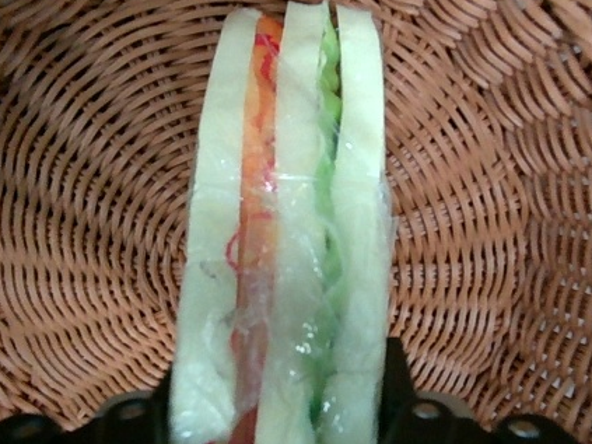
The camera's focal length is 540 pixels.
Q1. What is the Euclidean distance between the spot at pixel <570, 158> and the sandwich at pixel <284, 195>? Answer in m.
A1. 0.101 m.

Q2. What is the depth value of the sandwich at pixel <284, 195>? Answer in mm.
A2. 137 mm.

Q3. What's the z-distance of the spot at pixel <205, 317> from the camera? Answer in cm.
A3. 13.1 cm.

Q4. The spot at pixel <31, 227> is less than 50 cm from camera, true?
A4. Yes.

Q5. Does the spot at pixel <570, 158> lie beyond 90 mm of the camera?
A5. Yes.

